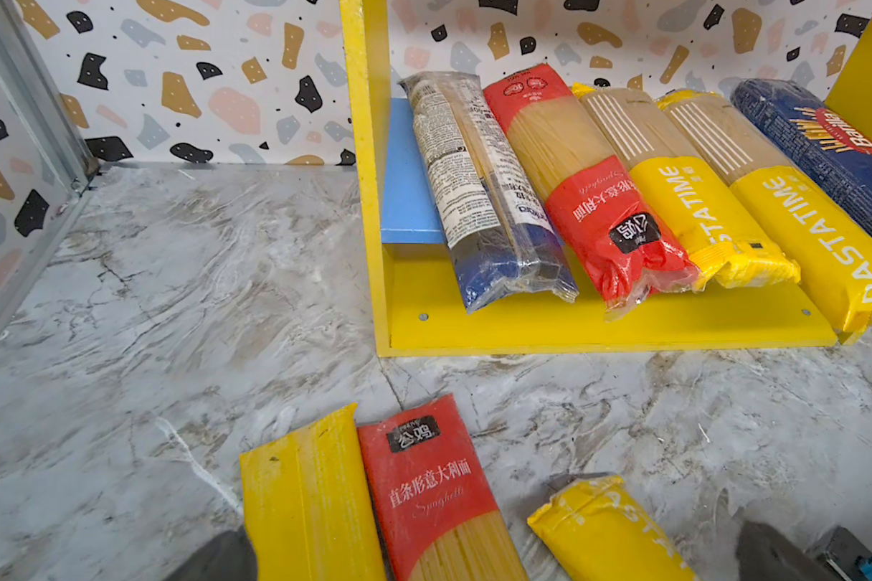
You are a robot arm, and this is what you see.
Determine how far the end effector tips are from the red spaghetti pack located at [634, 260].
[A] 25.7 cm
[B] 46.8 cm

A

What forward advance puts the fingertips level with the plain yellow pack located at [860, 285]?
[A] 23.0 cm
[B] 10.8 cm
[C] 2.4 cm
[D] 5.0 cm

A

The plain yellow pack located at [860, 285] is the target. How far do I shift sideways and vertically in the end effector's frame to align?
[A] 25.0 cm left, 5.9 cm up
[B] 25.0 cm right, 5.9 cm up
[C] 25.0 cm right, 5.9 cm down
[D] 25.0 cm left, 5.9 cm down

C

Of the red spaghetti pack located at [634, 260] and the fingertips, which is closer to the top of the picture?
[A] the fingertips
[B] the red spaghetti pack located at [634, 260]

B

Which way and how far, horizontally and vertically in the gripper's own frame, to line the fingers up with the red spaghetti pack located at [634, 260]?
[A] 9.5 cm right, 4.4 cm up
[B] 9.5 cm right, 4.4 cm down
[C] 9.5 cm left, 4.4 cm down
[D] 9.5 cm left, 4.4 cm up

B

